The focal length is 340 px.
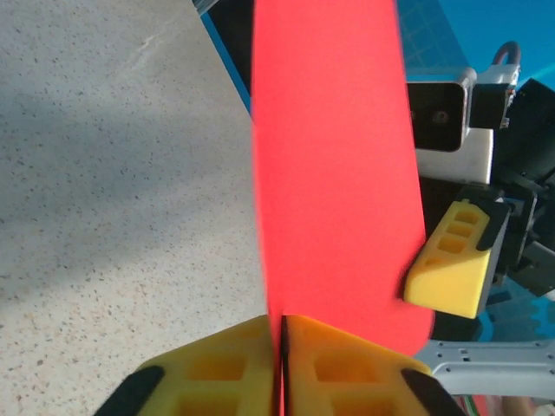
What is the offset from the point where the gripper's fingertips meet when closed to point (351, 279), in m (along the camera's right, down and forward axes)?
(0.029, -0.005, 0.046)

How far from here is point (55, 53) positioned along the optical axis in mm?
359

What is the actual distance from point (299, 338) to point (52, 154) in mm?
327

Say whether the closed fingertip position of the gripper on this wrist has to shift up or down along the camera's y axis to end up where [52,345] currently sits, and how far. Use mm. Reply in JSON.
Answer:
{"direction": "down", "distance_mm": 68}

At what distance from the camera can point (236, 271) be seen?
464 mm

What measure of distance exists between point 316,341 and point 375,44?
0.131 meters

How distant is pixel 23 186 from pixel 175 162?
0.646ft

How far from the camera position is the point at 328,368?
7.0 centimetres

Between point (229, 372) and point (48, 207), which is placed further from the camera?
point (48, 207)

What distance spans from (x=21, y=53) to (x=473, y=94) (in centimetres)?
39.4

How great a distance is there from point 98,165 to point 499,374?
1.644 ft

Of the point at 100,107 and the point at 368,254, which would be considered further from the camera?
the point at 100,107

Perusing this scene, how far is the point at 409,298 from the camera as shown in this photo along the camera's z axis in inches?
5.86

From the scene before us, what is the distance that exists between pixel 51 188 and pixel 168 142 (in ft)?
0.609

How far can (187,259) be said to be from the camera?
39.8 centimetres

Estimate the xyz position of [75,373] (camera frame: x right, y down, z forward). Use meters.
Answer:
(-0.153, 0.125, 0.253)

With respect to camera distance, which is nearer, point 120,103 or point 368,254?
point 368,254

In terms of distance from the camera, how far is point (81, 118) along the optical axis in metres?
0.354

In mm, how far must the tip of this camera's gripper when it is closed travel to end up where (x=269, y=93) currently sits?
79

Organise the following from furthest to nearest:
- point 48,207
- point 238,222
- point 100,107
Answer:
point 238,222 > point 100,107 > point 48,207

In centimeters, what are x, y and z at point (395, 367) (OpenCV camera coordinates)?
(2.2, 3.0, 6.2)

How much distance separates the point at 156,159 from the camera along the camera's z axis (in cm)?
42.4

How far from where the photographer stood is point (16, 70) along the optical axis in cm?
31.5

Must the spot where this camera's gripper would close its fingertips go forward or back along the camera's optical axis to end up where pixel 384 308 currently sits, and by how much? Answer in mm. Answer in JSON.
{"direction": "forward", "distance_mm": 57}

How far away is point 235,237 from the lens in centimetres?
49.7

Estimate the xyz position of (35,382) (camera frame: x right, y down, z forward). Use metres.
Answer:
(-0.167, 0.121, 0.230)

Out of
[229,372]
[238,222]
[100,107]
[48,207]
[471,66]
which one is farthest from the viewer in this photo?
[471,66]
